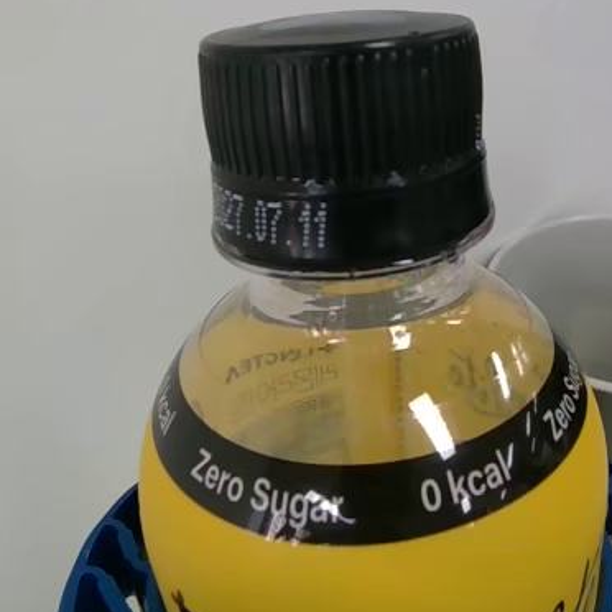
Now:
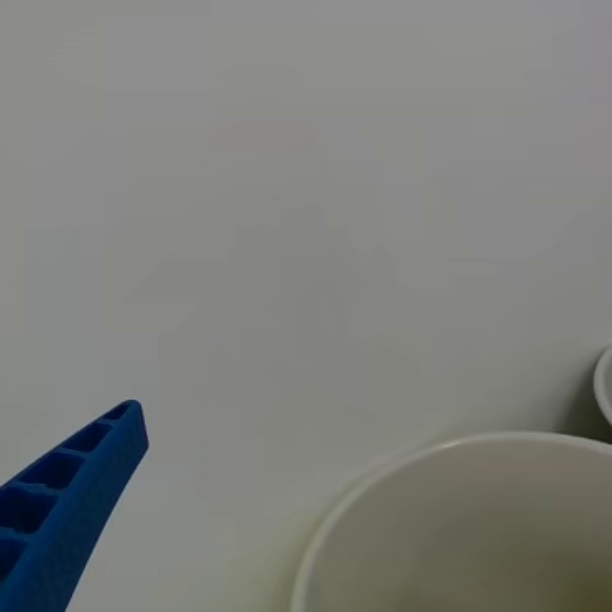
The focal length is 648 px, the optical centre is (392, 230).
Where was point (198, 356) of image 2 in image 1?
[145, 321]
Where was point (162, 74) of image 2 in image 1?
[84, 102]
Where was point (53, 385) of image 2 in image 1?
[29, 363]
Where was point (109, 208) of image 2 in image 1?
[54, 221]
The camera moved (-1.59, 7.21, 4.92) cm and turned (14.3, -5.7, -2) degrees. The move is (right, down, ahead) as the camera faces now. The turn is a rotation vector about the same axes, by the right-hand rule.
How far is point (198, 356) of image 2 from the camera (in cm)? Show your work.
In image 1: (145, 321)
Lens distortion: small
Without the rotation = (145, 321) rotated by (-14.3, 5.7, 2) degrees = (197, 481)
Parallax in y = 481 - 356 = 125 px
Pixels from centre = 481 - 230 = 251 px
Depth = (focal length × move down - pixels from centre × move ahead) / parallax = (648 × 7.21 - 251 × 4.92) / 125 = (4672.08 - 1234.92) / 125 = 3437.16 / 125 = 27.5 cm
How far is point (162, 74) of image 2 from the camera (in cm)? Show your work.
In image 1: (84, 102)
Lens distortion: small
Without the rotation = (84, 102) rotated by (-14.3, 5.7, 2) degrees = (166, 258)
Parallax in y = 258 - 74 = 184 px
Pixels from centre = 258 - 230 = 28 px
Depth = (focal length × move down - pixels from centre × move ahead) / parallax = (648 × 7.21 - 28 × 4.92) / 184 = (4672.08 - 137.76) / 184 = 4534.32 / 184 = 24.6 cm
